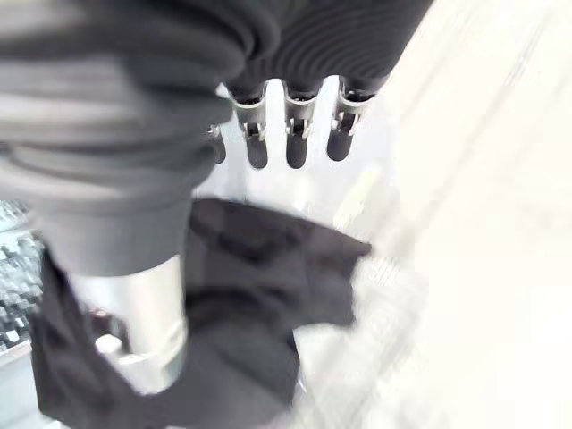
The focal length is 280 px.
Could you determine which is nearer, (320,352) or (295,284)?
(295,284)

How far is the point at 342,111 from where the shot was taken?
0.421 feet

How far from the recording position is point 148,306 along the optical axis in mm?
73

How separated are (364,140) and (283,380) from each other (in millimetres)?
447

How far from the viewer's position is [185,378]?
6.64 inches

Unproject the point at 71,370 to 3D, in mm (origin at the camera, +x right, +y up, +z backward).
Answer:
(-107, -76, -151)

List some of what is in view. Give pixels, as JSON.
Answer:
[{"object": "dark laundry", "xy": [259, 268]}]

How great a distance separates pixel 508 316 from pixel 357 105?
36.2 cm

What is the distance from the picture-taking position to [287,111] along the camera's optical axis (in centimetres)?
14.5

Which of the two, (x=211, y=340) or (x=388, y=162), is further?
(x=388, y=162)

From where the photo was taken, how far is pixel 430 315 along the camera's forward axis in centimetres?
37.5

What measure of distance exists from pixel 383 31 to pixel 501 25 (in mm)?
599

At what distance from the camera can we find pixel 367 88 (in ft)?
0.327

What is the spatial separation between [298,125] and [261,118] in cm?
2.0

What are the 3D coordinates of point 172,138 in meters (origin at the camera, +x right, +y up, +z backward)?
(-0.018, 0.017, -0.053)

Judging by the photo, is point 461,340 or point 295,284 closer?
point 295,284

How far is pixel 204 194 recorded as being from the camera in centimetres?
24.1

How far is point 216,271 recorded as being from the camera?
0.187 meters
